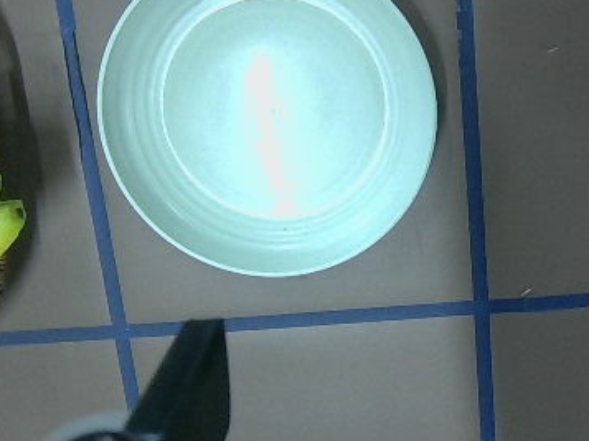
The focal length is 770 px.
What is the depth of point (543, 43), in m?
0.460
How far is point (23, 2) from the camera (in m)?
0.458
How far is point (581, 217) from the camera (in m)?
0.486
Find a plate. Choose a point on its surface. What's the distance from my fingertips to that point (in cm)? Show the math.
Where the fingertips would meet: pixel (458, 333), depth ≈ 15.9 cm
Plate: pixel (266, 99), depth ≈ 46.2 cm
Forward = object depth - fingertip depth = 46.2 - 15.9 = 30.3 cm
Right of the fingertips ≈ -9.3 cm
Down from the fingertips ≈ -6.6 cm
Straight-line distance = √(forward² + right² + down²) = √(30.3² + (-9.3)² + (-6.6)²) = 32.4 cm
